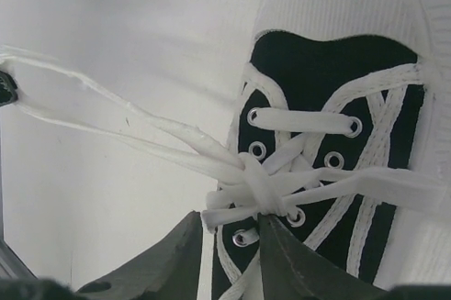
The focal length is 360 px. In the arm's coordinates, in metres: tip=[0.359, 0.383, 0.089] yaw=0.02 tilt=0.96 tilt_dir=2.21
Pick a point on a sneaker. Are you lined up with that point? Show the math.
Sneaker: pixel (354, 85)
Spot straight below the gripper: (230, 219)
Error right in the picture ≈ 0.039 m
Error up in the picture ≈ 0.054 m
Picture right, in the arm's axes = (cos(yaw), sin(yaw)) = (cos(0.02), sin(0.02)) = (1.000, 0.020)
Picture up, in the arm's axes = (-sin(yaw), cos(yaw)) = (-0.020, 1.000)
Move = error right · picture right + error up · picture up = 0.039 · (1.000, 0.020) + 0.054 · (-0.020, 1.000) = (0.038, 0.055) m
Target = tip + move = (0.359, 0.383) + (0.038, 0.055) = (0.397, 0.438) m
Length of the move = √(0.038² + 0.055²) = 0.067 m
Lined up (within 0.02 m)? 0.067 ≥ 0.02, so no
